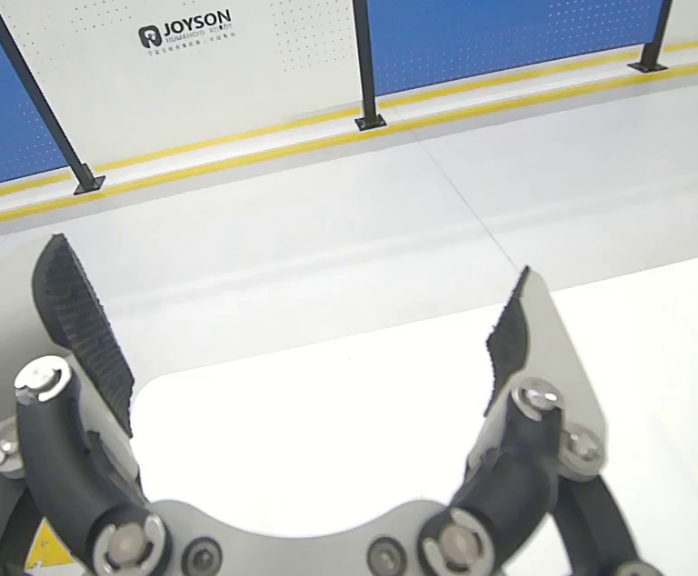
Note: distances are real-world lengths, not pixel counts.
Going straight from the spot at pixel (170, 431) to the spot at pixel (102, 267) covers 1.45 metres.
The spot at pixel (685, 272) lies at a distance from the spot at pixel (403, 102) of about 1.84 metres.
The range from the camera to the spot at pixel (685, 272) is 0.47 metres.
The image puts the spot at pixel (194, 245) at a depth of 1.62 metres.
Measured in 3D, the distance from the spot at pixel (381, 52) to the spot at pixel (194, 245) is 1.20 metres.
